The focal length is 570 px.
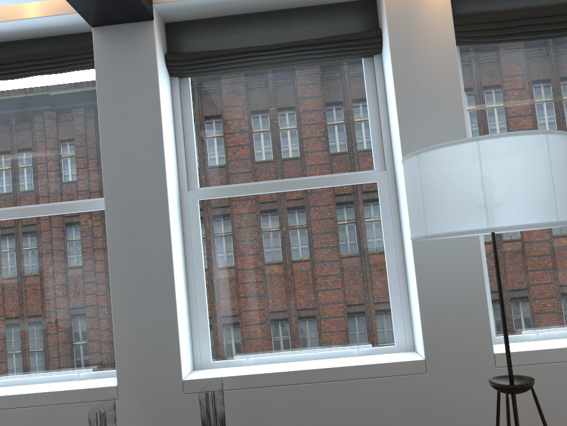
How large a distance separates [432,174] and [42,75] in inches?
115

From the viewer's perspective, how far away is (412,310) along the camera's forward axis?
11.6 feet

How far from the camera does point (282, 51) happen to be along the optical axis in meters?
3.69

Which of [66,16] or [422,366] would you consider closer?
[422,366]

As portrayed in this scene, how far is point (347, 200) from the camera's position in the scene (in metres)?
3.73

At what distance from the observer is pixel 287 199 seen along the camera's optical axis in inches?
148

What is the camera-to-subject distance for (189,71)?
12.4 ft

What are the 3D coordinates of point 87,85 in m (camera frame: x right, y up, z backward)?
(-1.36, 0.88, -3.91)

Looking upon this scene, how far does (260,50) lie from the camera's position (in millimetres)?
3680

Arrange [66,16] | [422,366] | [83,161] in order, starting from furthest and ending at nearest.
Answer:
[83,161], [66,16], [422,366]

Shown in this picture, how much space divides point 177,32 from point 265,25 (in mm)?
594

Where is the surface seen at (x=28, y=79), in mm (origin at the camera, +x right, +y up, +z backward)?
(-1781, 931, -3939)

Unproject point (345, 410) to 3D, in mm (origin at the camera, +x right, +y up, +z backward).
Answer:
(361, -1153, -3298)

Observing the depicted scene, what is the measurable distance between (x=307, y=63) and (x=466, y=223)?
2.01 metres

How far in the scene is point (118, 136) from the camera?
349cm

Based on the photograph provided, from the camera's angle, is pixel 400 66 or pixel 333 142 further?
pixel 333 142

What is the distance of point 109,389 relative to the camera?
11.1 feet

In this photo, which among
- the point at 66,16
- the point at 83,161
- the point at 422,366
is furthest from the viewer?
the point at 83,161

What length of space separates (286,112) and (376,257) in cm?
115

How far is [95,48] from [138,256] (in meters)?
1.33

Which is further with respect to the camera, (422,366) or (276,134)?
(276,134)

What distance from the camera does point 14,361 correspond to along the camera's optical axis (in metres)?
3.75

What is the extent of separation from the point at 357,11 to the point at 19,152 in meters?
2.50
